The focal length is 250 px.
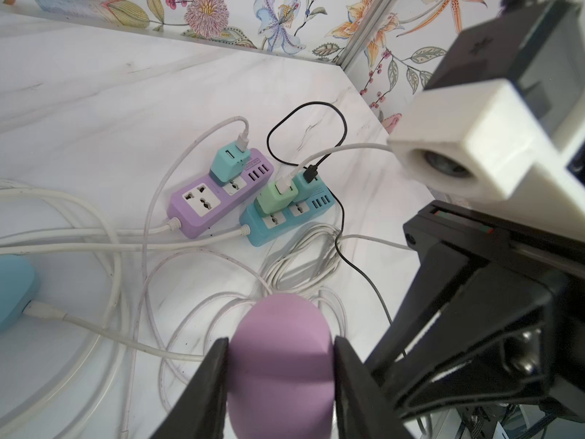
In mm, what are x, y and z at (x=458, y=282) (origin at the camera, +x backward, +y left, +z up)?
(-116, -76, -27)

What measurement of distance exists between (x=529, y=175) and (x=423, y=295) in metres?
0.064

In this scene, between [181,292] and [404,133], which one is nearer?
[404,133]

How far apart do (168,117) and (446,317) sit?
15.72 inches

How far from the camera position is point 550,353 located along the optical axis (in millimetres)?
102

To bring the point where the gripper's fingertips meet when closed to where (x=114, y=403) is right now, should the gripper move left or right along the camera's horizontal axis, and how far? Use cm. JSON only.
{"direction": "left", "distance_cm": 14.4}

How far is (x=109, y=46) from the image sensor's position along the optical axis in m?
0.365

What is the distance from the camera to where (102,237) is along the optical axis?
0.816ft

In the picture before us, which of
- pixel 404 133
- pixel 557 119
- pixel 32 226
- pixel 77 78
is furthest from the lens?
pixel 77 78

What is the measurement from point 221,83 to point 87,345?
42.1 cm

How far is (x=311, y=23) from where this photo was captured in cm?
63.2

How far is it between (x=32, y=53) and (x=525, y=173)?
50.0 centimetres

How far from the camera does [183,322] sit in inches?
9.80

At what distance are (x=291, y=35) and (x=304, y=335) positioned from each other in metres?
0.729

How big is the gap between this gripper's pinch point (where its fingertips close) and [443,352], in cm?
6.4

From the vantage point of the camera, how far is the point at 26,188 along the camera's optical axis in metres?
0.230

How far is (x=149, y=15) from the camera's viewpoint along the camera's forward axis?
0.433 metres

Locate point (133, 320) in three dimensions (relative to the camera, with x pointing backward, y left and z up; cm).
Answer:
(-23.1, 15.2, -9.0)

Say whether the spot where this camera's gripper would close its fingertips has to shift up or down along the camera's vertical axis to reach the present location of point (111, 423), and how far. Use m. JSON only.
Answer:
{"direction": "down", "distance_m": 0.106}

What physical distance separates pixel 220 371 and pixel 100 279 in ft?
0.723

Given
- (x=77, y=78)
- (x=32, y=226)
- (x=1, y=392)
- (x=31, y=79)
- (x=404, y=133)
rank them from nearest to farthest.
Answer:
(x=404, y=133) → (x=1, y=392) → (x=32, y=226) → (x=31, y=79) → (x=77, y=78)

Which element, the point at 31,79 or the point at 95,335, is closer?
the point at 95,335

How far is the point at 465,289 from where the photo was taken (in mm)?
110

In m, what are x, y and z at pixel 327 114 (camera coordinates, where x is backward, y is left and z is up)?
(-0.587, -0.082, 0.235)

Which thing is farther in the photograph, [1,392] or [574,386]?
[1,392]

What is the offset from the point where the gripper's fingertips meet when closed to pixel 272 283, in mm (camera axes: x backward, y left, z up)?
(-214, 22, -27)

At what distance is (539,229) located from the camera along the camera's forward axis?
11.0 centimetres
